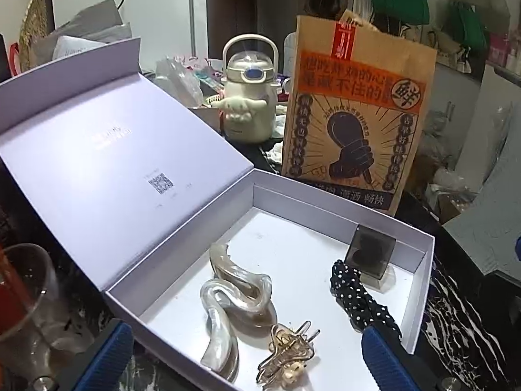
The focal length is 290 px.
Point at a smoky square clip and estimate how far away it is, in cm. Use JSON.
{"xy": [372, 253], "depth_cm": 26.7}
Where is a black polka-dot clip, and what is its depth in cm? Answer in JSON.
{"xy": [363, 303], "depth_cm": 23.7}
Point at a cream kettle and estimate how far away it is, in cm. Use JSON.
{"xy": [249, 98], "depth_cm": 43.5}
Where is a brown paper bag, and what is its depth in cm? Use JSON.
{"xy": [356, 126], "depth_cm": 28.0}
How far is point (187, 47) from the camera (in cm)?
79.8
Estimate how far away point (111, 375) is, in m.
0.085
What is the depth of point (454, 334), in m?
0.231
